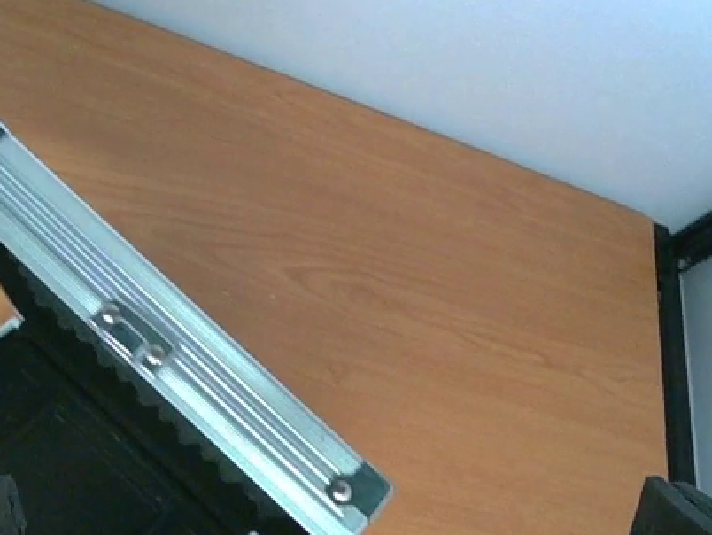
### What's the camera's distance to the point at (385,165)? (in m)
about 0.627 m

### Which is more close to camera, the point at (165,135) or the point at (117,298)?
the point at (117,298)

### Need depth of the point at (601,300) from the camera. (in m)
about 0.650 m

### What depth does the camera see the point at (413,420) at? (in m)
about 0.526 m

### The point at (399,424) or the point at (365,61), which one's closer?
the point at (399,424)

### Please give distance of the point at (117,298) from the point at (399,424). (in m)
about 0.325 m

